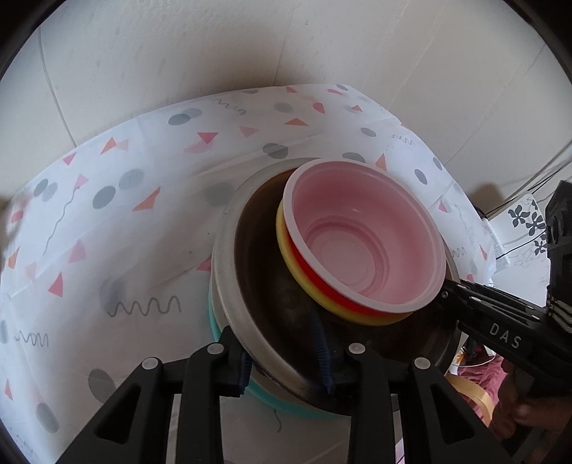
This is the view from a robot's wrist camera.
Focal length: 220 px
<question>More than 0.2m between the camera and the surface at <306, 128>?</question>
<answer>Yep</answer>
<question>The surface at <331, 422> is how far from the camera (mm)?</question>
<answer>Roughly 132mm</answer>
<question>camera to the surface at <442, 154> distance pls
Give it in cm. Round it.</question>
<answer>Roughly 76cm</answer>
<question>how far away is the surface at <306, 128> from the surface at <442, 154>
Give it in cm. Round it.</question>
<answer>Roughly 90cm</answer>
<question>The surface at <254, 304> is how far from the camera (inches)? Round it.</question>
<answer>Roughly 4in</answer>
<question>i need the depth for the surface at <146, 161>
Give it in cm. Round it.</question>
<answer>Roughly 19cm</answer>
